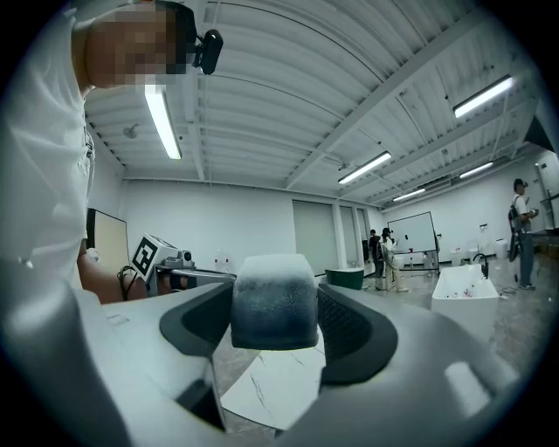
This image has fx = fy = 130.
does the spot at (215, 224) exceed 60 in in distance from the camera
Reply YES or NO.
YES

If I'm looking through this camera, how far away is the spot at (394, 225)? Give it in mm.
3039

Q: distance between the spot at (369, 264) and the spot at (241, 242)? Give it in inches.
183

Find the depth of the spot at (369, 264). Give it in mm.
4273

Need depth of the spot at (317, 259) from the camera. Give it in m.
3.66

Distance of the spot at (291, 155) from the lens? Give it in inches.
95

